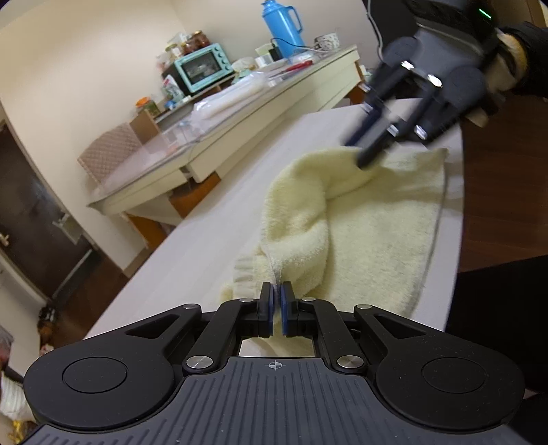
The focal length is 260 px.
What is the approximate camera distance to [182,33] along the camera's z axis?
60.15 inches

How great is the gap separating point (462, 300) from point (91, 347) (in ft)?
1.26

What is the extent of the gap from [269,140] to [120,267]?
1723 mm

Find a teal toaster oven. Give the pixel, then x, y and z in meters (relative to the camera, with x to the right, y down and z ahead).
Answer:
(202, 70), at (-0.547, -1.188, 1.637)

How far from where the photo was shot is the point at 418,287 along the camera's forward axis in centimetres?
15.5

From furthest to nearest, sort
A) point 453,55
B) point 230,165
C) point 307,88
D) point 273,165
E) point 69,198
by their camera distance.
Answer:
point 69,198
point 307,88
point 230,165
point 273,165
point 453,55

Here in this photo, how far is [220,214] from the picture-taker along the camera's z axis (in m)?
0.37

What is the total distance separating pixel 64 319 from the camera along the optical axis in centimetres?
177.8

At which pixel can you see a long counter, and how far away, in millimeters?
(239, 113), 461 millimeters

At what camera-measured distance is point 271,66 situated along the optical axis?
97.5 centimetres

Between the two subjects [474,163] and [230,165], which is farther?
[474,163]

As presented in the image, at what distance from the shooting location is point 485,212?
2.795 feet

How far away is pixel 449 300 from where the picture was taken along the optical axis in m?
0.14

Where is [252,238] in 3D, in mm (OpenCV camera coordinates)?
(-25, 14, 286)

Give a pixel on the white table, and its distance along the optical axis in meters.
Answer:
(205, 239), 0.335 meters

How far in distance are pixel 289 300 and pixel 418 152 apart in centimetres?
24.7

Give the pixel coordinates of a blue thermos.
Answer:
[282, 22]

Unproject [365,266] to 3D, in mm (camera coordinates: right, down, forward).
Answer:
(69, 31, 185)

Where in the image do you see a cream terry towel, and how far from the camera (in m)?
(362, 225), 0.207 m

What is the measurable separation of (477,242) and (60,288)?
12.479ft

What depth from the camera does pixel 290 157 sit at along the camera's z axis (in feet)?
1.34

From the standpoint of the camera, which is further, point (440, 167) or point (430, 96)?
point (440, 167)
